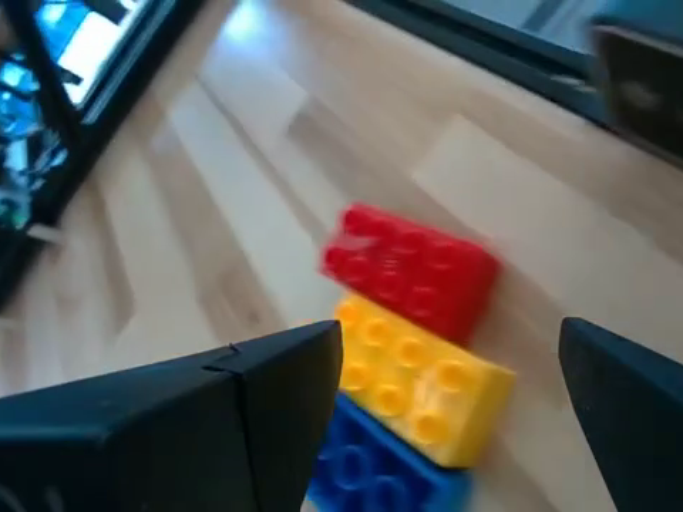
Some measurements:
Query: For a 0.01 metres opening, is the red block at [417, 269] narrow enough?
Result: no
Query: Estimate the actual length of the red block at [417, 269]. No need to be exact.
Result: approximately 0.06 metres
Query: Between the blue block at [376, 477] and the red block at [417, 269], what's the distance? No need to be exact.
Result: approximately 0.06 metres
